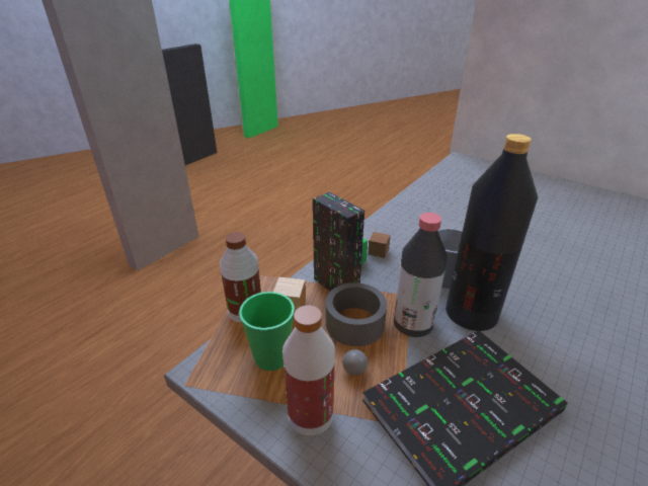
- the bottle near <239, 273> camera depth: 647 millimeters
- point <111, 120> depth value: 1637 millimeters
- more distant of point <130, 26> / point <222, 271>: point <130, 26>
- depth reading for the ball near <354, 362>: 595 millimeters
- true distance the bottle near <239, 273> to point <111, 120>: 1317 millimeters
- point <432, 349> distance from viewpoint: 657 millimeters
